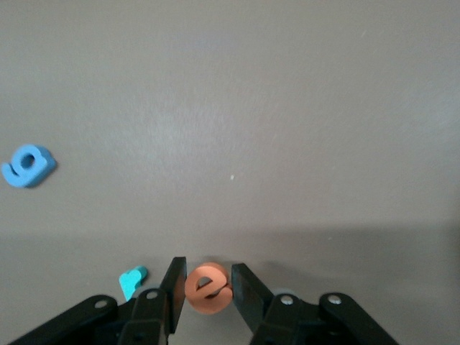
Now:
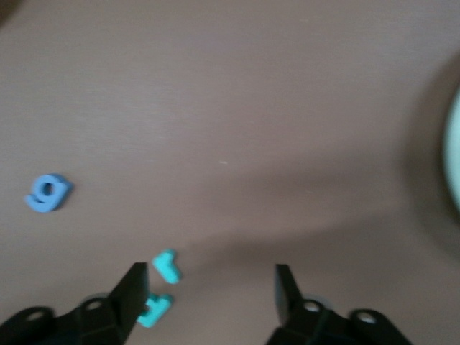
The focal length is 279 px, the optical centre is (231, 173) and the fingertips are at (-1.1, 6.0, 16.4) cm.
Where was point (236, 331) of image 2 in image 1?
out of view
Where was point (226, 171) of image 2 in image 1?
[233, 187]
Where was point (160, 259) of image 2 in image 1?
[128, 277]
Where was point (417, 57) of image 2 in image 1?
out of view
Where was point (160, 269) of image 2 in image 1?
[125, 289]
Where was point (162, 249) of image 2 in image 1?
[136, 264]
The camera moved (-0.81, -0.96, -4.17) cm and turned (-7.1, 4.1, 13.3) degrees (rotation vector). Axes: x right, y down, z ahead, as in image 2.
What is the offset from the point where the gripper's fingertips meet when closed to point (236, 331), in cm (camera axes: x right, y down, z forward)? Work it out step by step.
Same point in image 1: out of view, so can't triangulate
Estimated depth ≈ 24.0 cm
Right of the camera = (x − centre x) × depth / focal length = (236 − 231) × 24.0 / 279 = 0.4 cm
Down from the camera = (y − centre y) × depth / focal length = (331 − 173) × 24.0 / 279 = 13.6 cm
Offset = (right, down, depth) − fingertips = (0.4, 13.6, 24.0) − (-1.1, 6.0, 16.4) = (1.5, 7.6, 7.6) cm
Would closing now pinch that exact spot? no
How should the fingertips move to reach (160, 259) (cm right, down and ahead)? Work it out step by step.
Same point in image 1: (128, 277)
Lens distortion: small
With the camera's turn undone = (128, 277) rotated by (7.1, -4.1, -13.3) degrees = (132, 264)
Parallax in x = 132 − 160 = -28 px
Pixels from centre = 132 − 231 = -99 px
Depth = (focal length × move right − pixels from centre × move ahead) / parallax = (279 × (-0.81) − (-99) × (-4.17)) / (-28) = (-225.99 − 412.83) / (-28) = -638.82 / (-28) = 22.8 cm
Right of the camera = (x − centre x) × depth / focal length = (160 − 231) × 22.8 / 279 = -5.8 cm
Down from the camera = (y − centre y) × depth / focal length = (259 − 173) × 22.8 / 279 = 7.0 cm
Offset = (right, down, depth) − fingertips = (-5.8, 7.0, 22.8) − (-1.1, 6.0, 16.4) = (-4.7, 1.0, 6.4) cm
Would closing now pinch that exact spot? no
